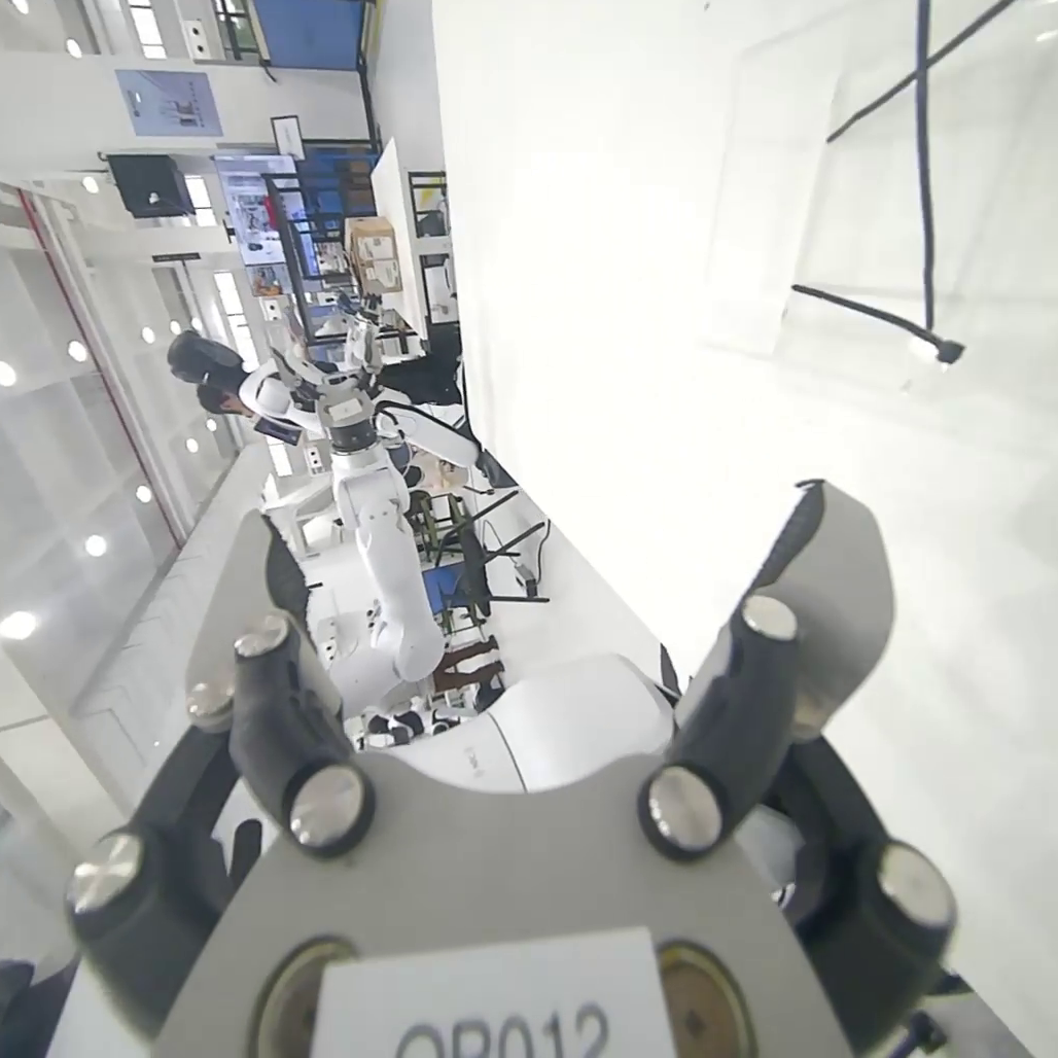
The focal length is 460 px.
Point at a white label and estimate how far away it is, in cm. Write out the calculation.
Position in the image: (585, 995)
Opposite edges: (320, 993), (661, 993)
Apparent size = 661 − 320 = 341 px
Actual size ≈ 3.2 cm
Depth = focal length × actual size / apparent size = 460 × 3.2 / 341 = 4.3 cm
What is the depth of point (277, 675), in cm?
7.6
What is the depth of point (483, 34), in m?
0.433
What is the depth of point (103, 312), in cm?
401.2
